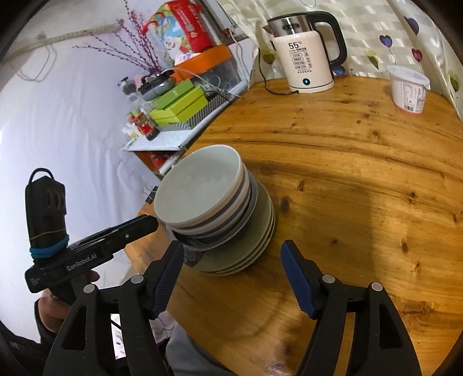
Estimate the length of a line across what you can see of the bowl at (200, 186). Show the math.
Physical size ≈ 10.7 cm
Edge pixels: (157, 216), (240, 156)
Size in pixels = √((240 - 157)² + (216 - 156)²) = 102 px
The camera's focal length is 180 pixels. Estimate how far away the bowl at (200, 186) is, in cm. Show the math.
Depth = focal length × physical size / size in pixels = 180 × 10.7 / 102 = 18.9 cm
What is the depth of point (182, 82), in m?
0.541
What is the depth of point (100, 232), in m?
0.185
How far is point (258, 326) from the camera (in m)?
0.157
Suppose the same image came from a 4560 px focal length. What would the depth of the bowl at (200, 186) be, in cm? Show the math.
Depth = focal length × physical size / size in pixels = 4560 × 10.7 / 102 = 478.4 cm
